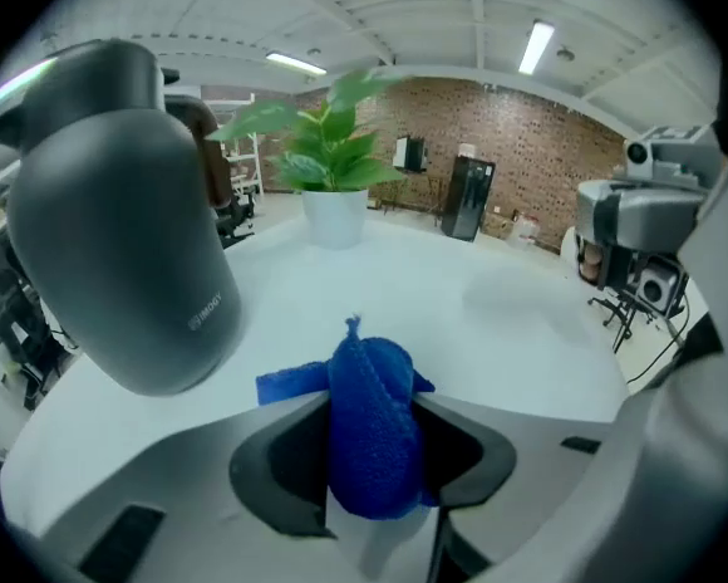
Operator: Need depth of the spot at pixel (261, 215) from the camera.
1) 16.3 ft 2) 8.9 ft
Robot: 2
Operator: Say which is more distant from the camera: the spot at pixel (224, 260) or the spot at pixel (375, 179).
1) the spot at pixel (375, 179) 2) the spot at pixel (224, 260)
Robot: 1
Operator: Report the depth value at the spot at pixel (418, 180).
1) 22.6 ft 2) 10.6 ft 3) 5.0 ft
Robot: 2
